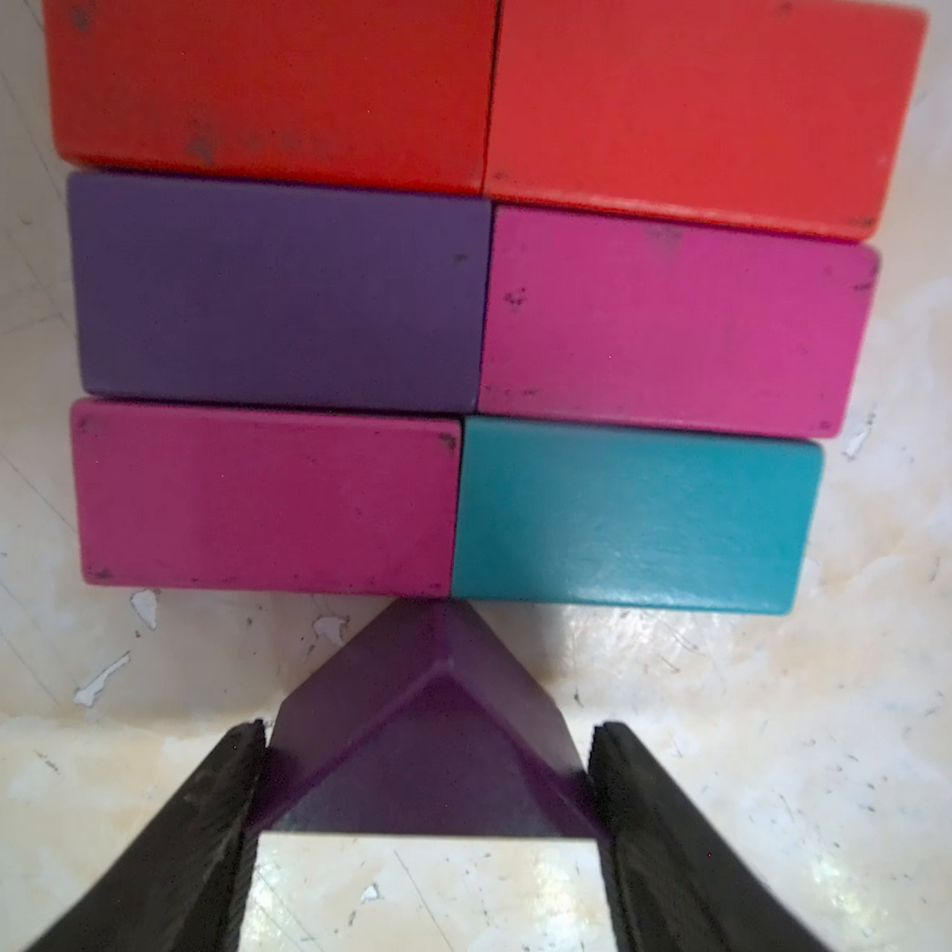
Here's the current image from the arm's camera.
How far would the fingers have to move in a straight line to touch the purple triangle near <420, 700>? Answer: 27 millimeters.
